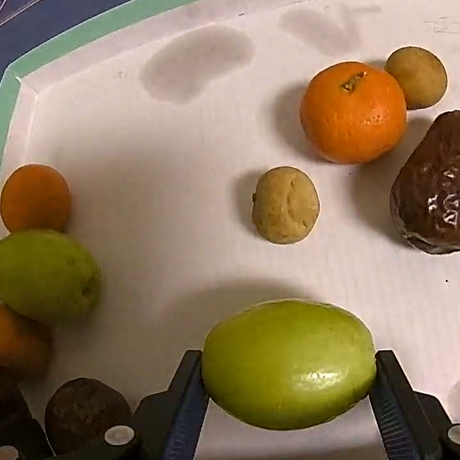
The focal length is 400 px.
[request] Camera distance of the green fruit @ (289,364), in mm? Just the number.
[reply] 97
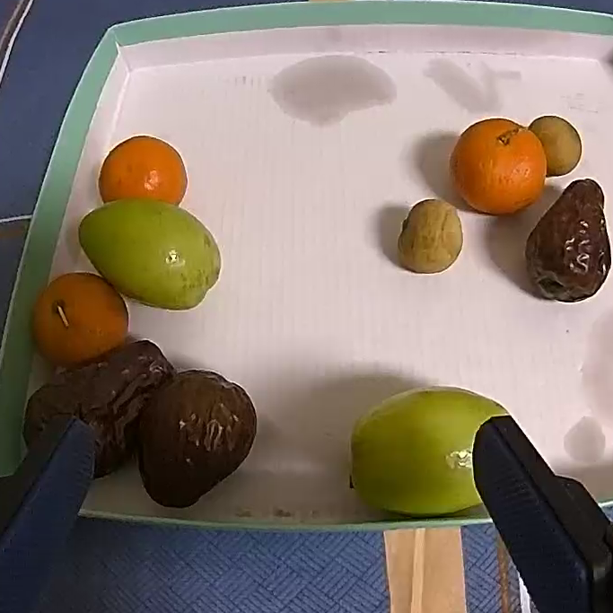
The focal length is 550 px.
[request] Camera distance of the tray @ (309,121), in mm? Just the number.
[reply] 244
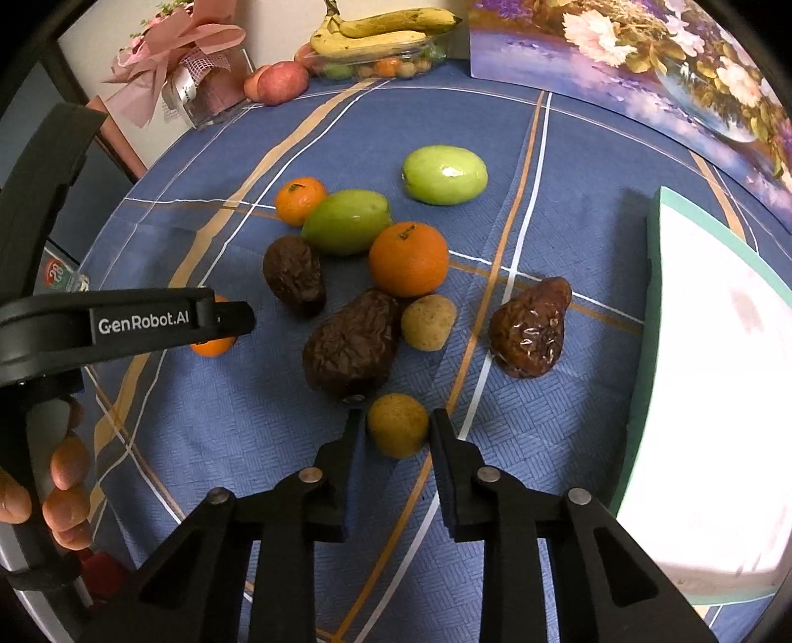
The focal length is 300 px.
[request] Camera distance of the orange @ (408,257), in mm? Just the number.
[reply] 130
